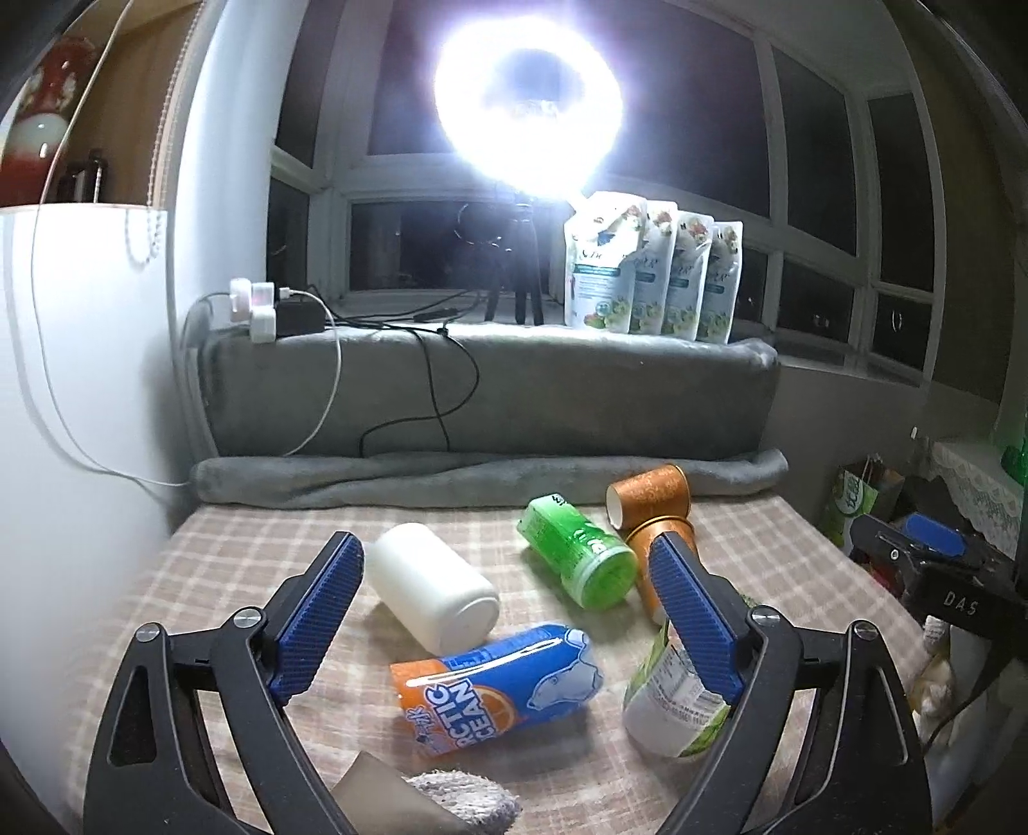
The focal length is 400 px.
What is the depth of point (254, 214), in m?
0.555
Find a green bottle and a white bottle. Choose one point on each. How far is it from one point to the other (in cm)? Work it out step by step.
Green bottle: pixel (594, 563), depth ≈ 30.0 cm
White bottle: pixel (434, 593), depth ≈ 25.2 cm
Offset in the image plane ≈ 12.0 cm
Depth offset = 30.0 - 25.2 = 4.8 cm
Straight-line distance = sqrt(offset in the image plane^2 + depth offset^2) = sqrt(12.0^2 + 4.8^2) = 12.9 cm
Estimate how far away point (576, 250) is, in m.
0.565
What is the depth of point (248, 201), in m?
0.522
